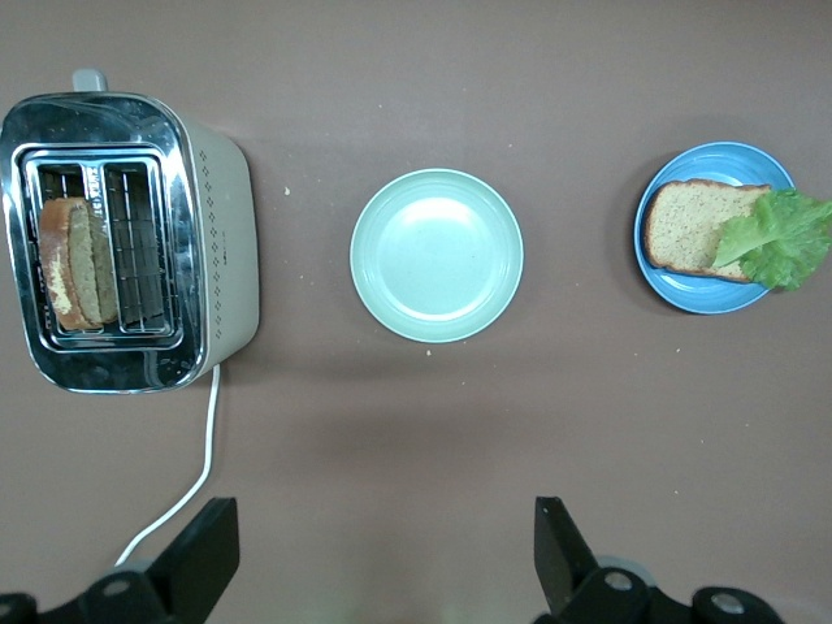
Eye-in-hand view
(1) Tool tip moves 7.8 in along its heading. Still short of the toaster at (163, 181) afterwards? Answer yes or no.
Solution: yes
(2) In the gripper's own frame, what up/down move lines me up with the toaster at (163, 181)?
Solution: Move 15.1 cm up.
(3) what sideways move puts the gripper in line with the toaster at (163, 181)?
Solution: Something like 19.7 cm to the left.
